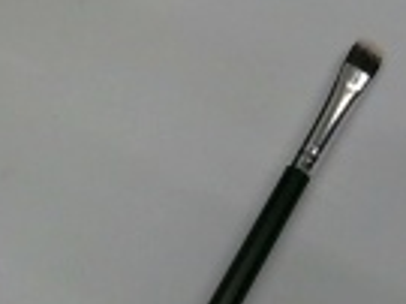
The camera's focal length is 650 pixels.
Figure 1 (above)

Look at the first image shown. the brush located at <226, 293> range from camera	16.4 cm.
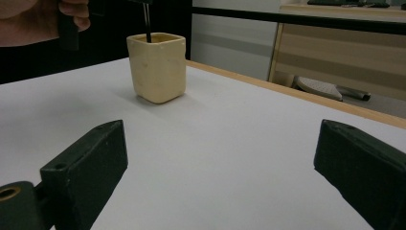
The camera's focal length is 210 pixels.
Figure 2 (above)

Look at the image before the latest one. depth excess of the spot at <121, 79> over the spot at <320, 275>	2.7 cm.
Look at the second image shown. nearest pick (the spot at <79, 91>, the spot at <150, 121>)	The spot at <150, 121>.
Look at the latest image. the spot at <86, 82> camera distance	45.8 cm.
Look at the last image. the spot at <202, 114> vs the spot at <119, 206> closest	The spot at <119, 206>.
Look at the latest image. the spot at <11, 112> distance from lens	33.9 cm.
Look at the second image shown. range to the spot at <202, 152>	27.2 cm.
